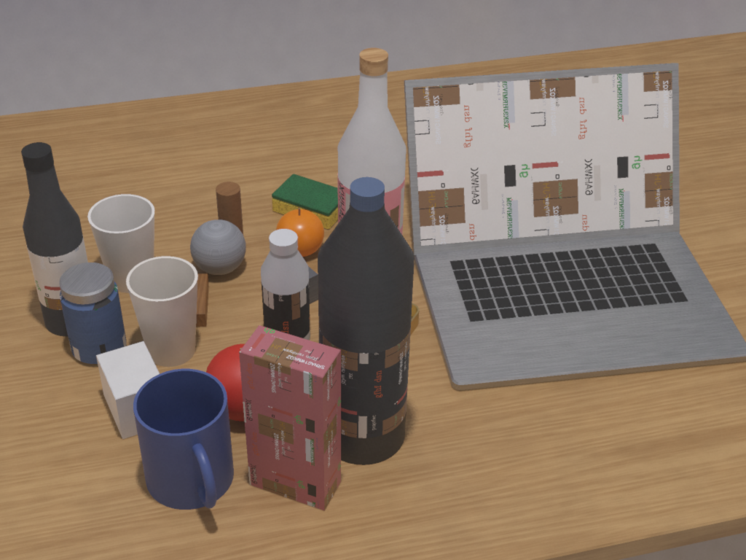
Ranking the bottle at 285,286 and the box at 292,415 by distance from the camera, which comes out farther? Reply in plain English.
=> The bottle is further.
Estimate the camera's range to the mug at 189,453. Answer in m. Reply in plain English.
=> Depth: 1.028m.
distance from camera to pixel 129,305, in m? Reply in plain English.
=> About 1.307m from the camera.
